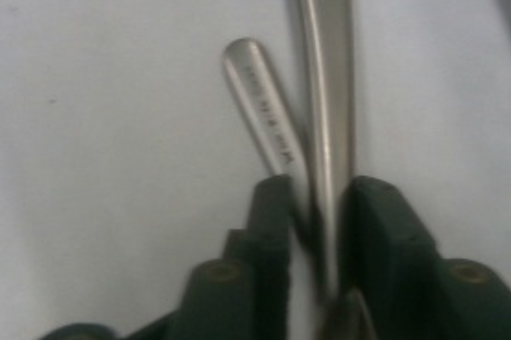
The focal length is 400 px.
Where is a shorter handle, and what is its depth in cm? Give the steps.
Pixel: (264, 126)
Endpoints: (251, 135), (292, 118)
Span in the image = sqrt((292 - 251)^2 + (135 - 118)^2) = 44 px
Actual span ≈ 1.3 cm
Depth = focal length * actual span / span in the image = 400 * 1.3 / 44 = 11.8 cm
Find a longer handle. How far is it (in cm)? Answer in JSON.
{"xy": [331, 89], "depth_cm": 9.4}
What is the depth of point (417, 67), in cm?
11.1
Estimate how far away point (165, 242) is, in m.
0.113
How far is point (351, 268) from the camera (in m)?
0.093
